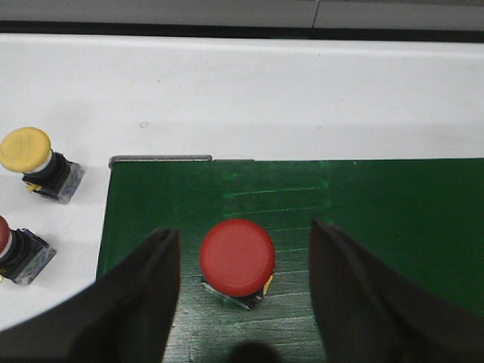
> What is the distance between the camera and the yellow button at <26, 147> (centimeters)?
It's 28.3 cm away.
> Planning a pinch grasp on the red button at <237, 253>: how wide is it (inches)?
1.5 in wide.
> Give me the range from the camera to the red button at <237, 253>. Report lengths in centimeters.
About 18.7 cm from the camera.
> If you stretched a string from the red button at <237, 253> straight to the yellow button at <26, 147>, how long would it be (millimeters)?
Approximately 197 mm.
